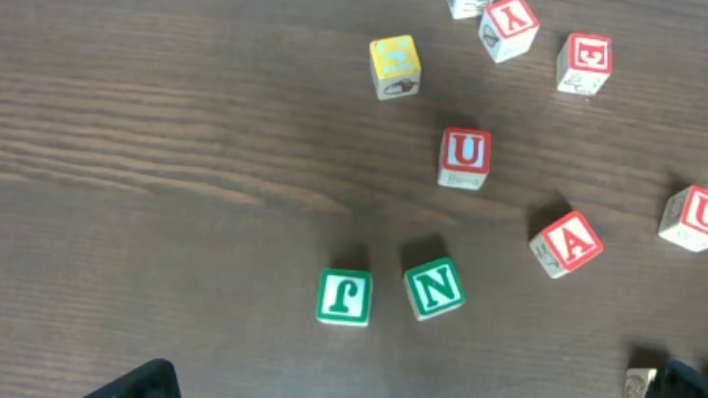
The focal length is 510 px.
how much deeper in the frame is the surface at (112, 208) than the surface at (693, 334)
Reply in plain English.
My estimate is 0.051 m.
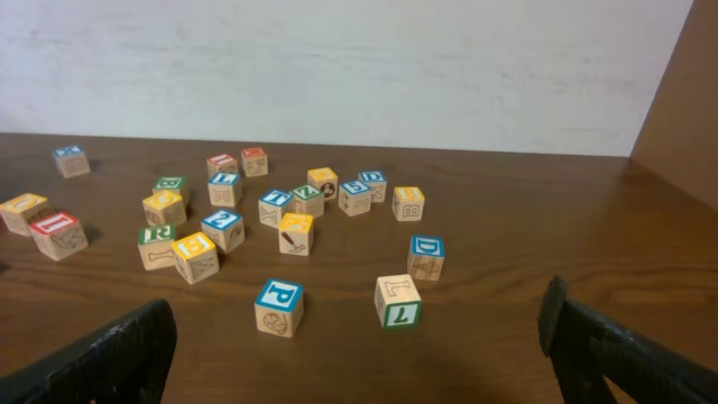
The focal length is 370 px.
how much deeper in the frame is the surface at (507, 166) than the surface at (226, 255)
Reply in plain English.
My estimate is 0.235 m.
